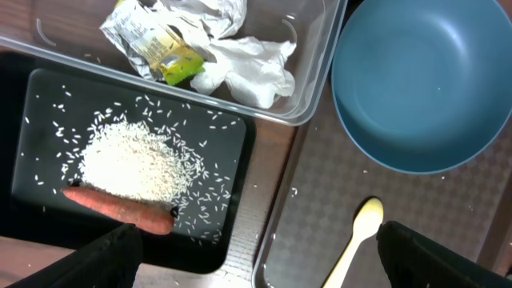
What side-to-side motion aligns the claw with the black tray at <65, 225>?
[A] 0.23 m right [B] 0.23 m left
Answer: B
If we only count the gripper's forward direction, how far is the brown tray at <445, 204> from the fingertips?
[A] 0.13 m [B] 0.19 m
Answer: B
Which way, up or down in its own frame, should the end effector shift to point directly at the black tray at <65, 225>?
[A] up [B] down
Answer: B
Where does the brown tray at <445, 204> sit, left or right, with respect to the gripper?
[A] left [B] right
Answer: B
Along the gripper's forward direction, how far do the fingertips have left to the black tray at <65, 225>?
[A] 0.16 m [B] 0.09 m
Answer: A
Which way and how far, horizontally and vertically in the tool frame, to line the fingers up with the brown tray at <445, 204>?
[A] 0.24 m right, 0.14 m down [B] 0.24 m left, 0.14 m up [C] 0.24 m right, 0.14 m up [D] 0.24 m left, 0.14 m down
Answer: A
